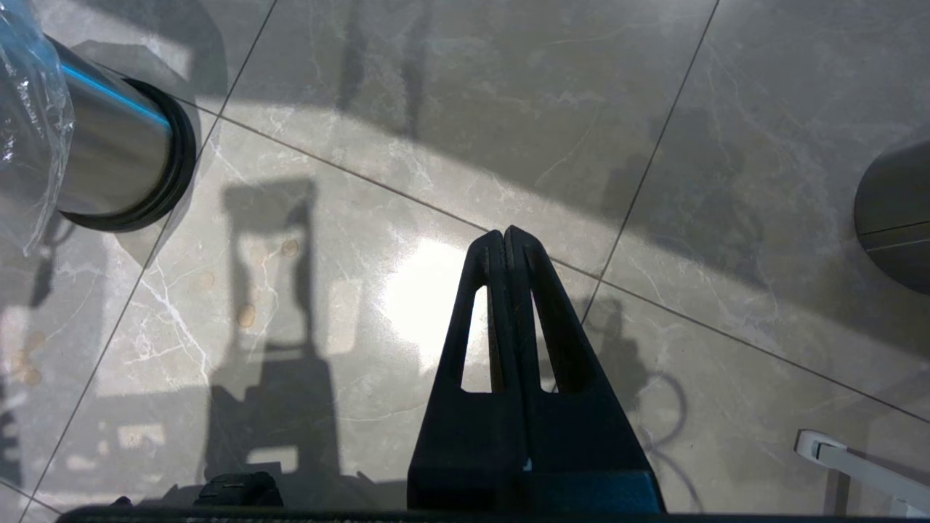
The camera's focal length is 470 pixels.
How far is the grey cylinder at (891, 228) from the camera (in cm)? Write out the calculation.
Actual size ≈ 16.5 cm
Opposite edges: (891, 149), (891, 277)
Apparent size = 277 - 149 = 128 px
Distance = focal length * actual size / apparent size = 470 * 16.5 / 128 = 60.6 cm
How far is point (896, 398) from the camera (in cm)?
59.5
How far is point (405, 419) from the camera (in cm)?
62.6
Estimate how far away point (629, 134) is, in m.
0.640
